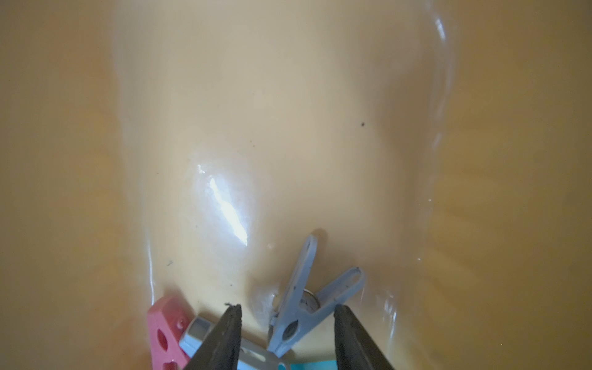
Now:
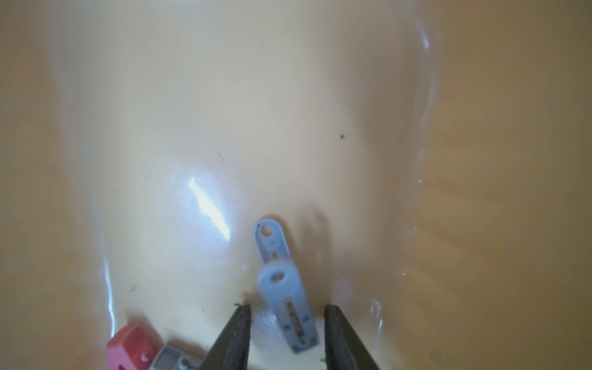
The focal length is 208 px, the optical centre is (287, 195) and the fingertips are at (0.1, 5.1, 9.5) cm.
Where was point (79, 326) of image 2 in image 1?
[125, 292]
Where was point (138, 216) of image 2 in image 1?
[177, 196]
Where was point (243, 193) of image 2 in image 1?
[270, 179]
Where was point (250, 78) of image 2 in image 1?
[278, 73]
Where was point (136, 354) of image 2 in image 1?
[172, 322]
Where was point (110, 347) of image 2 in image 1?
[151, 313]
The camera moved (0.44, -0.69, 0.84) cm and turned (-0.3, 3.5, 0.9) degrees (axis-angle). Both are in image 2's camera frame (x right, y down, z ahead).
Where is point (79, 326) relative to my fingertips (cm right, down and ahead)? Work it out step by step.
Same point in image 1: (125, 292)
Lens distortion: small
Corrected for the turn = (125, 292) rotated by (0.3, -3.5, -0.9) degrees = (106, 298)
Shift in y = 298 - 326 = -28 px
Pixels from centre = 298 - 195 = 103 px
Depth = (focal length * move down - pixels from centre * move ahead) / shift = (208 * (-0.69) - 103 * 0.84) / (-28) = (-143.52 - 86.52) / (-28) = -230.04 / (-28) = 8.2 cm
Right of the camera ~ -8.3 cm
Down from the camera ~ 4.8 cm
Offset = (right, down, depth) - fingertips = (-8.3, 4.8, 8.2) - (0.1, 5.1, 9.5) = (-8.4, -0.3, -1.3) cm
Is that point where the fingertips would close? no
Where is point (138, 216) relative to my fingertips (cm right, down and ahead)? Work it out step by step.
Same point in image 1: (177, 196)
Lens distortion: small
Corrected for the turn = (177, 196) rotated by (0.3, -3.5, -0.9) degrees = (160, 197)
Shift in x = 160 - 138 = 22 px
Pixels from centre = 160 - 287 = -127 px
Depth = (focal length * move right - pixels from centre * move ahead) / shift = (208 * 0.44 - (-127) * 0.84) / 22 = (91.52 - (-106.68)) / 22 = 198.2 / 22 = 9.0 cm
Right of the camera = (x - centre x) * depth / focal length = (138 - 287) * 9.0 / 208 = -6.4 cm
Down from the camera = (y - centre y) * depth / focal length = (216 - 195) * 9.0 / 208 = 0.9 cm
Offset = (right, down, depth) - fingertips = (-6.4, 0.9, 9.0) - (0.1, 5.1, 9.5) = (-6.5, -4.2, -0.5) cm
Is that point where the fingertips would close? no
